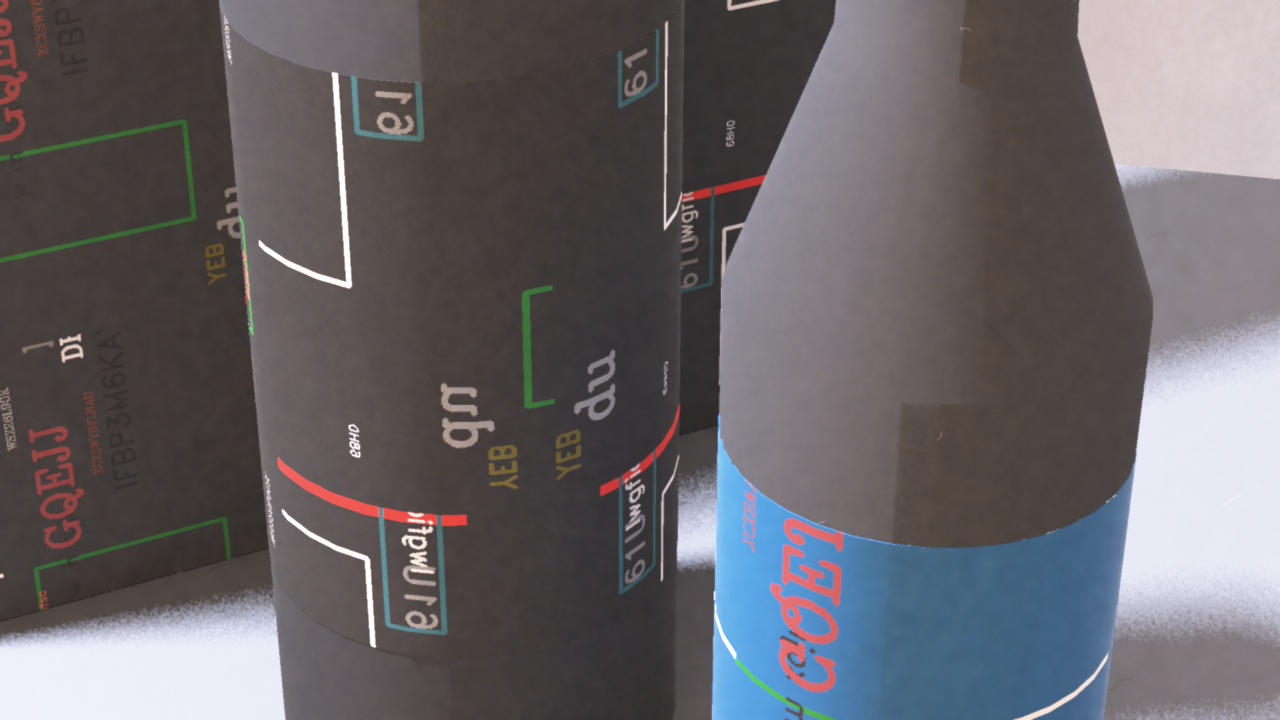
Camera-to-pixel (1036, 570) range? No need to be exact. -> 35 centimeters or so.
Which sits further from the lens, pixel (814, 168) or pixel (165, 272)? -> It's pixel (165, 272).
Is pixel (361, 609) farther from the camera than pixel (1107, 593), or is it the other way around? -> The farther one is pixel (361, 609).
